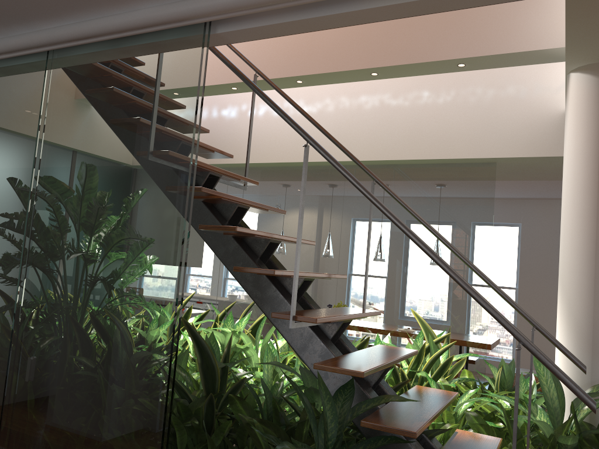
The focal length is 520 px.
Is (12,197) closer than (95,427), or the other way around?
(95,427)

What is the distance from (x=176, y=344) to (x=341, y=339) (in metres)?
0.77

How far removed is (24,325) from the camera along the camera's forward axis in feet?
7.56

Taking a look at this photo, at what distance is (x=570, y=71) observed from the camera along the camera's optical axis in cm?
287

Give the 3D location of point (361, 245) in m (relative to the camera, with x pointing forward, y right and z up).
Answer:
(4.25, 0.51, -0.17)

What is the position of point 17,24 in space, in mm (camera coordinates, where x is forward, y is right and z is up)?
(2326, -1263, 898)

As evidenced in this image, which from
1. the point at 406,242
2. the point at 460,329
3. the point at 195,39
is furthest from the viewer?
the point at 406,242

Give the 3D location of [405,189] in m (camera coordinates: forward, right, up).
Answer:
(4.14, 0.84, 0.28)

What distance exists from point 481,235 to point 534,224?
4.64 metres

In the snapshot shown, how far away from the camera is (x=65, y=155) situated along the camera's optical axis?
231 centimetres

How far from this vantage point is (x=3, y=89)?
2574mm

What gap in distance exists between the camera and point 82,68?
2.32 m

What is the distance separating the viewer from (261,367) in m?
3.43

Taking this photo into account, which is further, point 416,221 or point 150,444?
point 416,221

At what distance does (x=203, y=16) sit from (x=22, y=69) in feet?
3.74

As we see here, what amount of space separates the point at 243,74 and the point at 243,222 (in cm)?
82

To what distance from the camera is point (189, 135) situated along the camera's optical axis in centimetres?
200

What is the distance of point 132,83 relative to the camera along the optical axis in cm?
217

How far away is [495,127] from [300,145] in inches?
62.1

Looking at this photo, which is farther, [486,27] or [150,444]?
[486,27]

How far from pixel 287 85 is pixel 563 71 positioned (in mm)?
1922

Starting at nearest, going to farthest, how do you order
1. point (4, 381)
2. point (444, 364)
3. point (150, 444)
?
point (150, 444), point (4, 381), point (444, 364)

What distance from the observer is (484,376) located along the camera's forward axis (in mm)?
3527
